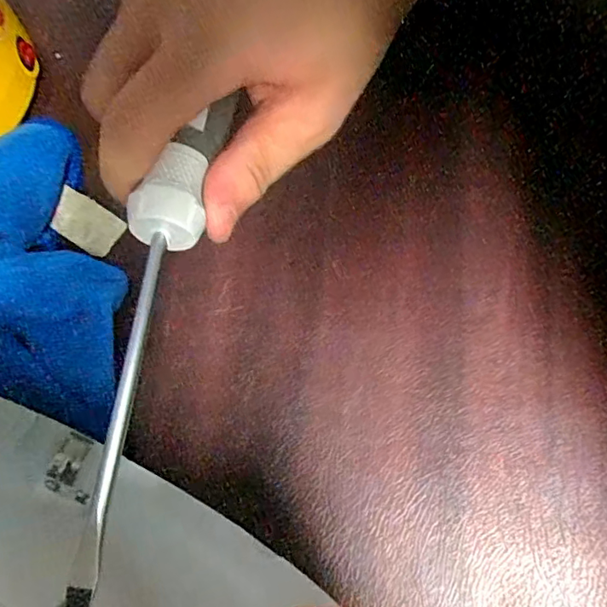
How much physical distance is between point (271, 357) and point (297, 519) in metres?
0.087

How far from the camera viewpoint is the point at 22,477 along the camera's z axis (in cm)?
25.5

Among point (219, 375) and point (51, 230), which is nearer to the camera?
point (219, 375)

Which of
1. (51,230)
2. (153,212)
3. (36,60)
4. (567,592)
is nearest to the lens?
(153,212)

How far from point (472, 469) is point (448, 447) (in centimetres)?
1.5

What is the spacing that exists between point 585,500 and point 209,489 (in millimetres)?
189

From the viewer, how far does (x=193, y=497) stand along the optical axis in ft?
0.919

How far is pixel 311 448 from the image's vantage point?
0.283 m

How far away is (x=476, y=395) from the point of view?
28.0 centimetres

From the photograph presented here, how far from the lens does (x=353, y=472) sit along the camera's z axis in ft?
0.904

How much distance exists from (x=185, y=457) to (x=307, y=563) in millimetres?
84

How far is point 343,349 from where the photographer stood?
29.8cm

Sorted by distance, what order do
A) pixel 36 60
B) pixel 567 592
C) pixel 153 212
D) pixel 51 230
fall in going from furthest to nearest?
pixel 36 60, pixel 51 230, pixel 567 592, pixel 153 212

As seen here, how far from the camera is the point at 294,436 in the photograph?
287 millimetres

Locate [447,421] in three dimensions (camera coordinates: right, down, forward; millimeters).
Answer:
(75, 62, 278)

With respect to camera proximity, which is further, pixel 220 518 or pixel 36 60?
pixel 36 60

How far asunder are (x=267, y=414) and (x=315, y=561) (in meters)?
0.077

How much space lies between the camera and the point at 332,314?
30.6cm

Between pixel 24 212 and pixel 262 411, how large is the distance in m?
0.194

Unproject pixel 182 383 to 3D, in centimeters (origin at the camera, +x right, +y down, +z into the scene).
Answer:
(-6.9, 4.5, 30.0)

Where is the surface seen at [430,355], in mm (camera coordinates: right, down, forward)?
(70, 29, 289)

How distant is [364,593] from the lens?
10.19 inches
